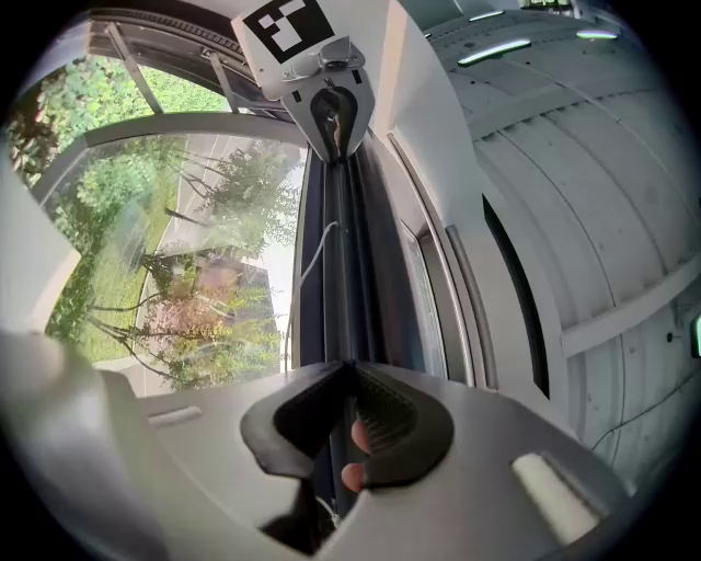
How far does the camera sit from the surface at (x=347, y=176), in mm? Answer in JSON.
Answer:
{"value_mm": 171}
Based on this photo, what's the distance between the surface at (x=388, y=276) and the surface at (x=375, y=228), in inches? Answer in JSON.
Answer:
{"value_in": 1.9}
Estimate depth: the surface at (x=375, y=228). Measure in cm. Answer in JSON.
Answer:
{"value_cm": 14.8}
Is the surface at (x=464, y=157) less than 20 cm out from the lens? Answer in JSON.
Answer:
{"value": false}
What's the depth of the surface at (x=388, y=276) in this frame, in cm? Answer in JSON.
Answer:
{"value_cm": 13.4}
